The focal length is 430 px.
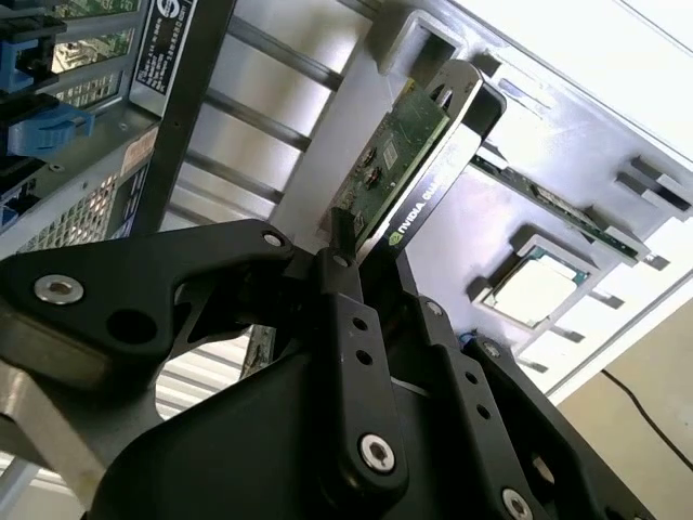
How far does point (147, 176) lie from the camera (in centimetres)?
24.3

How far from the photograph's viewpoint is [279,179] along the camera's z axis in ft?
0.87

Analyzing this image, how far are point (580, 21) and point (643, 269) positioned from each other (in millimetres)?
174

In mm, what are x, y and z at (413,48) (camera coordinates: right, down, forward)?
(33, -102, 205)

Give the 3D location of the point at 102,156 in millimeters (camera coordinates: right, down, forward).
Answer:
(-99, -42, 174)

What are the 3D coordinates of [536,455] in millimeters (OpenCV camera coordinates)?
(42, 43, 92)

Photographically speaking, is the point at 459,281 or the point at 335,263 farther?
the point at 459,281

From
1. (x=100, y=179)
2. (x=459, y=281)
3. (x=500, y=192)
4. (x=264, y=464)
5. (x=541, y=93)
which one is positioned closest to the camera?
(x=264, y=464)

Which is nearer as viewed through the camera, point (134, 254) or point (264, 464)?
point (264, 464)

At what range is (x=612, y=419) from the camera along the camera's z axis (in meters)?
1.71

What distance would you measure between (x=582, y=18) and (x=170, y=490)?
259 millimetres

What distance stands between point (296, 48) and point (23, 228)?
15.4cm

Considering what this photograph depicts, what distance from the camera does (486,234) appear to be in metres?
0.27

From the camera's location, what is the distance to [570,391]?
1.195 feet

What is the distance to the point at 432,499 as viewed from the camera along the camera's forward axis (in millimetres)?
67

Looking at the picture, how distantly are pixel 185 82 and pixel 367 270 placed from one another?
151mm

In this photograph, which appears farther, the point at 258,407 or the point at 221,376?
the point at 221,376

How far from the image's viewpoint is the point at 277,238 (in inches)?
4.58

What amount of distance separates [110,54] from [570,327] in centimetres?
33.8

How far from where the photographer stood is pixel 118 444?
0.06 m

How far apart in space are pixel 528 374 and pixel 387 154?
0.28 meters

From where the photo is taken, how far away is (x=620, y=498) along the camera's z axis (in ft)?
0.26

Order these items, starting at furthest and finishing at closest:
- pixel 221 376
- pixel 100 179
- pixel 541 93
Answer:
pixel 221 376, pixel 541 93, pixel 100 179
